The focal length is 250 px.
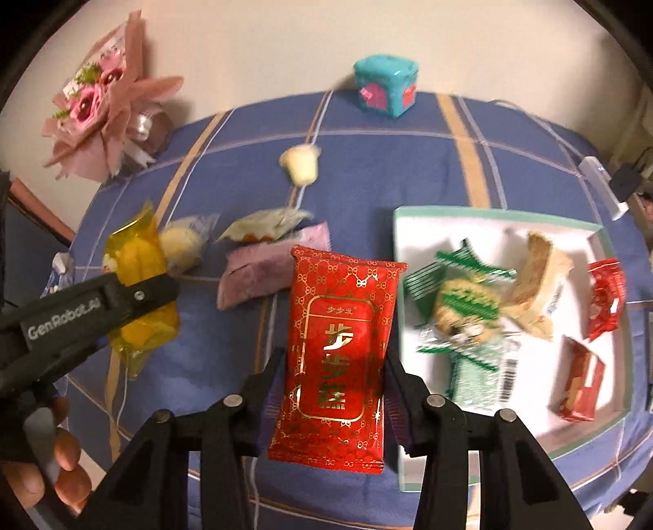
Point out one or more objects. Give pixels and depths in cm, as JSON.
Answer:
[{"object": "teal box", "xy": [386, 85], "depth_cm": 25.5}, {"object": "white-green wrapper", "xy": [265, 224], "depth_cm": 21.0}, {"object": "white tray", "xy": [444, 219], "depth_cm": 21.7}, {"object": "yellow packet", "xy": [139, 258], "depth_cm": 13.1}, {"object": "pink packet", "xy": [260, 273], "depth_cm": 20.6}, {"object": "small cream jelly cup", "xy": [301, 165], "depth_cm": 25.3}]

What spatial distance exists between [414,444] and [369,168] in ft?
0.914

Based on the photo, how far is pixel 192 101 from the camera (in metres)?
0.372

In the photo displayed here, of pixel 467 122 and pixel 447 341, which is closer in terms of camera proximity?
pixel 447 341

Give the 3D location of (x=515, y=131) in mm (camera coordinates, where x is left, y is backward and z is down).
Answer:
(-306, -269, -256)

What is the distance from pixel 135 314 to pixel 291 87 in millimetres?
472

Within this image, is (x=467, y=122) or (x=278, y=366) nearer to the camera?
(x=278, y=366)

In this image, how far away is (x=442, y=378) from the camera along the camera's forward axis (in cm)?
17.9

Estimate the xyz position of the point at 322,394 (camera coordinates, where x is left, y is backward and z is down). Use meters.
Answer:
(0.004, -0.112, 0.051)

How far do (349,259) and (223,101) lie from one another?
1.678 feet

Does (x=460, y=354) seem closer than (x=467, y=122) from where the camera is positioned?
Yes

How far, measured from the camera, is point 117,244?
126 mm

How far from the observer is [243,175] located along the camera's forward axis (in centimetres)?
30.1

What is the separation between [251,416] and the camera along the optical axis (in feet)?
0.244

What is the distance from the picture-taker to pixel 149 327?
0.119m

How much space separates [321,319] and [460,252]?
0.140m

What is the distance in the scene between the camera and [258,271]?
8.07 inches

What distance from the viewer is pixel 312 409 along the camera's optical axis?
11.1 cm
